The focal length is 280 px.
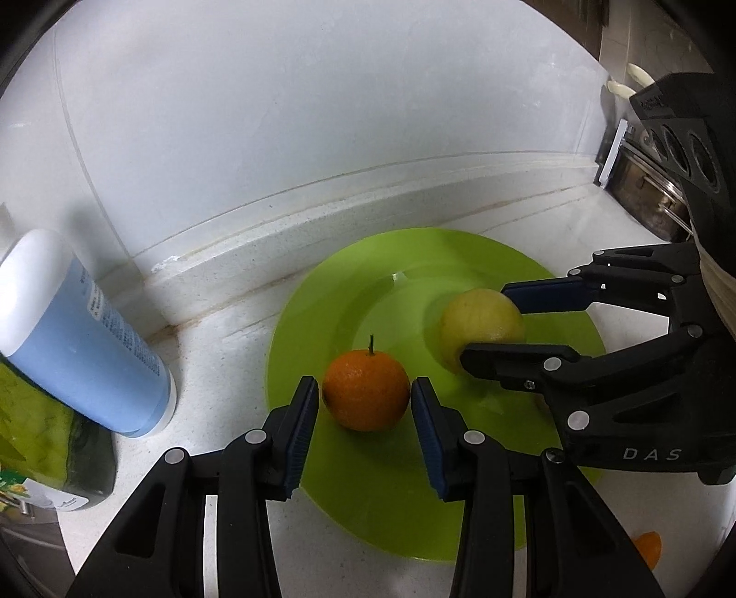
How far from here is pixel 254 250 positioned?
17.7 centimetres

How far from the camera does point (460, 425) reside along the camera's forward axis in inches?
3.34

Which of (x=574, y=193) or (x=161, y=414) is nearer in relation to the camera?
(x=161, y=414)

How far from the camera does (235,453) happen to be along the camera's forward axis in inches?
2.64

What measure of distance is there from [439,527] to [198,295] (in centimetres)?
20.1

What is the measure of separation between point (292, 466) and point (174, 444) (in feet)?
0.376

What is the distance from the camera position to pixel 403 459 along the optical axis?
125 millimetres

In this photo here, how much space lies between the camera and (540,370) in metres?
0.089

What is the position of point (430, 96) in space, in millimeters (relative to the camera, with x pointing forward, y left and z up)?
(164, -50, 163)

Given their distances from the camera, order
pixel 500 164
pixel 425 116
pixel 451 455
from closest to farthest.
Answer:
pixel 451 455, pixel 425 116, pixel 500 164

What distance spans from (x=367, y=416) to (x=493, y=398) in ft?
0.271

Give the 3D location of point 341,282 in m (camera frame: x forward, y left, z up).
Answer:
(0.182, 0.015, 0.019)

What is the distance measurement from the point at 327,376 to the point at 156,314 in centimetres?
14.2

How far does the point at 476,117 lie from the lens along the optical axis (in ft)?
0.639

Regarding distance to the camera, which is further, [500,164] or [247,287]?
[500,164]

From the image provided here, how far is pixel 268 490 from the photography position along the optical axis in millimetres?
63

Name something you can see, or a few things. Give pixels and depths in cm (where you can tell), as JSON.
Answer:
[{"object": "yellow-green round fruit", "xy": [479, 322], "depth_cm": 12.5}, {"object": "blue-and-white pump bottle", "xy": [78, 341]}, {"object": "lime-green plate", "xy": [391, 506], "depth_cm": 10.4}, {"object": "orange tangerine", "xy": [366, 391], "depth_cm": 10.9}, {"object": "steel pot", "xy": [644, 198]}]

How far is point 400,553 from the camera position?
8.7 cm
